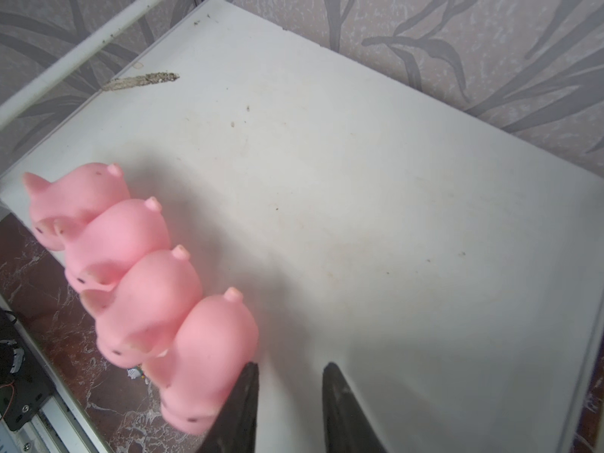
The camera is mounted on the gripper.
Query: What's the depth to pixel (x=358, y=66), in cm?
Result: Approx. 17.0 cm
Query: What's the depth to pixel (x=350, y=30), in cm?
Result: Approx. 48.4 cm
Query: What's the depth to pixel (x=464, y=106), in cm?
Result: Approx. 45.9 cm
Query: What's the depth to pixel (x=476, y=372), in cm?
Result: Approx. 10.9 cm
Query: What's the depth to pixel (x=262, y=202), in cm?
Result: Approx. 13.6 cm
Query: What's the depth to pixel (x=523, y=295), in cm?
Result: Approx. 12.0 cm
